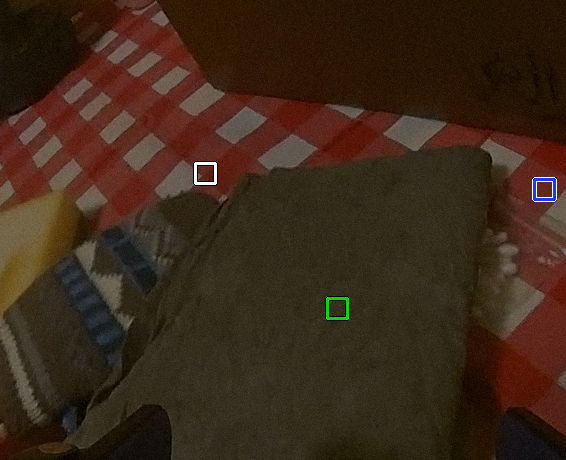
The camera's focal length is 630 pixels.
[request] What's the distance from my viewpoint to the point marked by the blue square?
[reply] about 27.3 cm
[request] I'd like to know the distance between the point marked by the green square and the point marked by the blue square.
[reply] about 11.5 cm
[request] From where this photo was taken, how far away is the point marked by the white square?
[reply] about 38.6 cm
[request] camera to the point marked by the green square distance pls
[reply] about 23.7 cm
